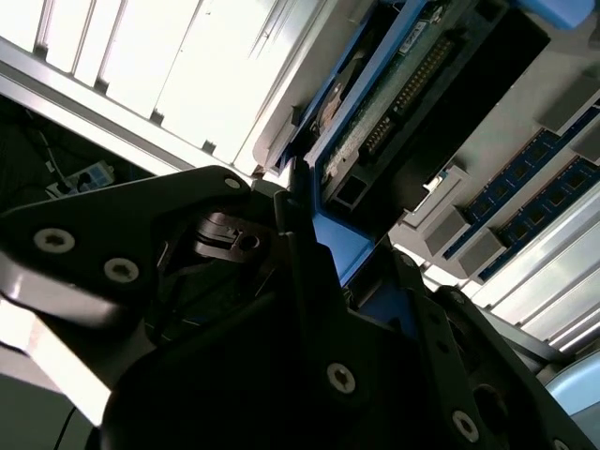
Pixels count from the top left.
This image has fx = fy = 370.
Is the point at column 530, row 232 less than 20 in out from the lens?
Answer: Yes
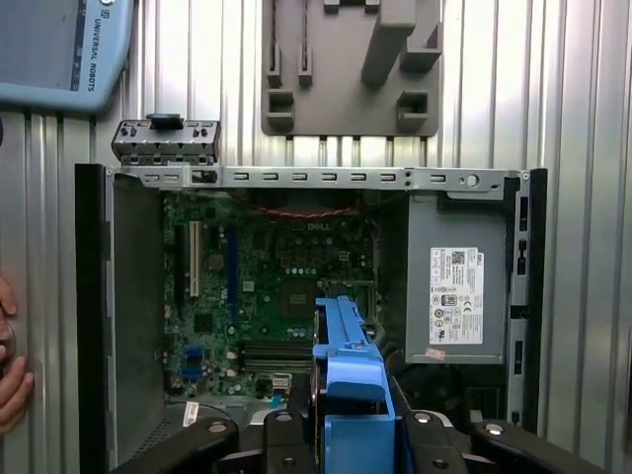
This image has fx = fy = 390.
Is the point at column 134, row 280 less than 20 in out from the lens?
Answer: Yes
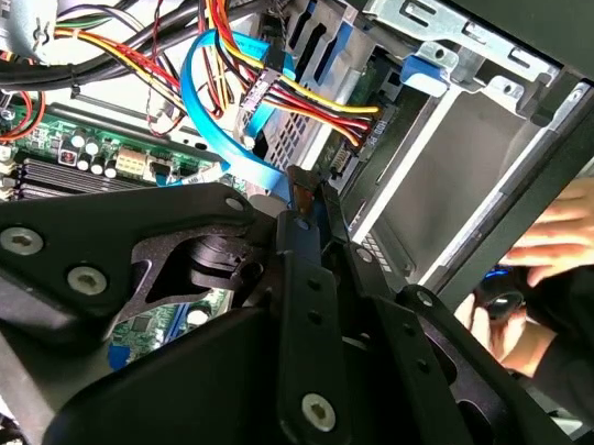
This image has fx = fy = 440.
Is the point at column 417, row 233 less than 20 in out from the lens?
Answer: Yes
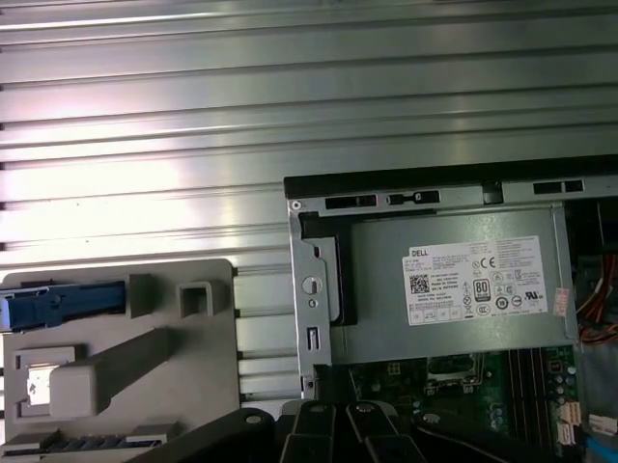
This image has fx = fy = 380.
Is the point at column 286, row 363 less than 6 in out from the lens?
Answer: No
